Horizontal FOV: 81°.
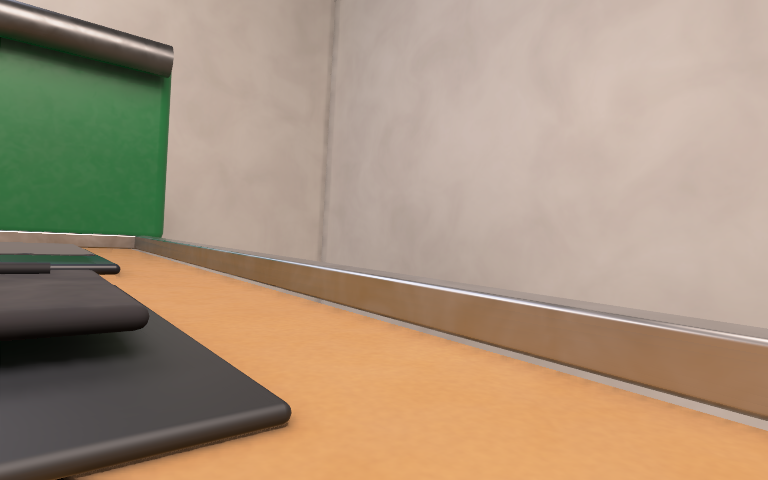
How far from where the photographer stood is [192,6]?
2.65m

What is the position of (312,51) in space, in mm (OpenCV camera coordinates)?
(-503, -1325, 3169)

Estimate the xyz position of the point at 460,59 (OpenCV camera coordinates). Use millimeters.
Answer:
(393, -928, 2318)

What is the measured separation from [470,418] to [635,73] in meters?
1.86

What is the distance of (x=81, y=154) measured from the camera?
132.8 cm

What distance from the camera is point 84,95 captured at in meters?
1.33

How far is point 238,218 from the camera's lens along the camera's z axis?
9.455 ft

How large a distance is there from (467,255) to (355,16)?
74.83 inches

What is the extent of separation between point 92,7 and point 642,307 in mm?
2929

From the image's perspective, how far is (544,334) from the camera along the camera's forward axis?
0.27 metres

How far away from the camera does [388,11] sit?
2791 mm

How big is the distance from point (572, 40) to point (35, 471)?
2.13 metres

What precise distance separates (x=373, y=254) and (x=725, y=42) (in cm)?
193.3

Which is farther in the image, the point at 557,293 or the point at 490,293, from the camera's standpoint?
the point at 557,293

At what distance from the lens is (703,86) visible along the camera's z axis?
148.9cm

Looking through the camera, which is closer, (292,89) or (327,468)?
(327,468)

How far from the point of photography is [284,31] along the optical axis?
9.937 ft

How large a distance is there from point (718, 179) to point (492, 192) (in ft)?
2.90

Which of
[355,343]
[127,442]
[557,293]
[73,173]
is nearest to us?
[127,442]

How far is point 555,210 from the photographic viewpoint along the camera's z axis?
187.9 centimetres

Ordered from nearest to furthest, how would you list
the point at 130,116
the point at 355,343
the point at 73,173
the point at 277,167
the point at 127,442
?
the point at 127,442
the point at 355,343
the point at 73,173
the point at 130,116
the point at 277,167

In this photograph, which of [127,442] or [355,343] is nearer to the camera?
[127,442]

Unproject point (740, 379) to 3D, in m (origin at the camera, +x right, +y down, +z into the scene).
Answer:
(0.154, 0.060, 0.195)
